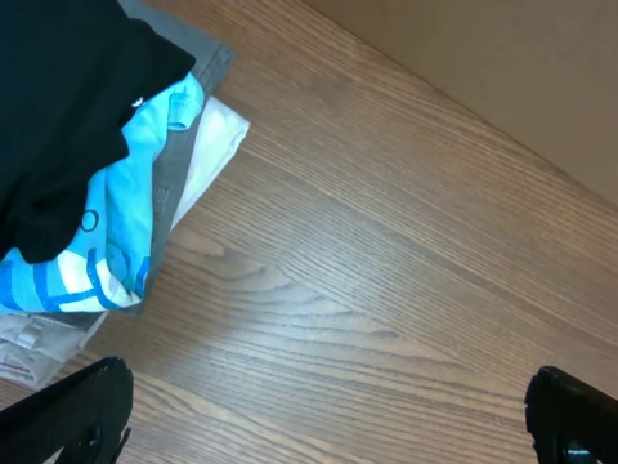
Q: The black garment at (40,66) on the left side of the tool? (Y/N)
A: Y.
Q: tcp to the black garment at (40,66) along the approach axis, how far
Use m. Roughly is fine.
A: 0.17 metres.
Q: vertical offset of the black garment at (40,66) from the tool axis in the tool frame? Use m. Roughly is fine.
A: Up: 0.06 metres.
